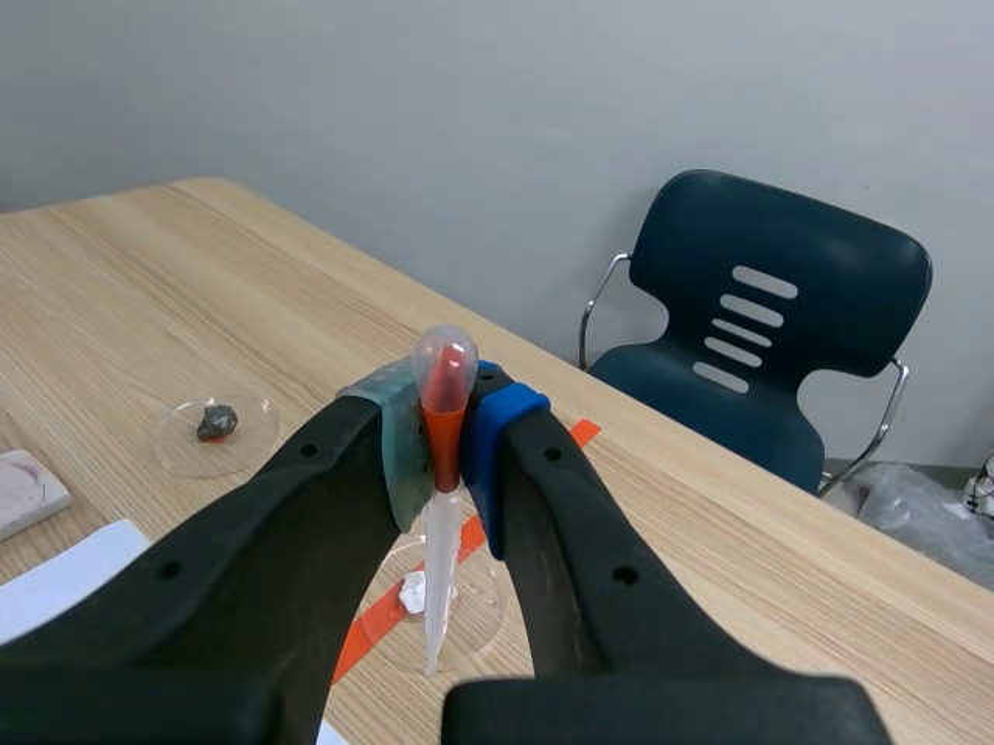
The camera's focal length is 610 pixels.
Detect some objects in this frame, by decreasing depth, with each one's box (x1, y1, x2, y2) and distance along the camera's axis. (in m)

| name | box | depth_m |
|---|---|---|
| clear plastic bag | [857, 464, 994, 590] | 1.422 |
| dark blue chair | [579, 171, 932, 494] | 1.019 |
| dark gray rock | [197, 405, 238, 441] | 0.458 |
| clear petri dish | [149, 394, 280, 478] | 0.457 |
| white rectangular block | [0, 450, 70, 540] | 0.388 |
| clear petri dish | [359, 534, 506, 675] | 0.383 |
| white clump | [399, 570, 458, 615] | 0.373 |
| orange tape strip | [332, 419, 601, 684] | 0.369 |
| white paper sheet | [0, 520, 346, 745] | 0.342 |

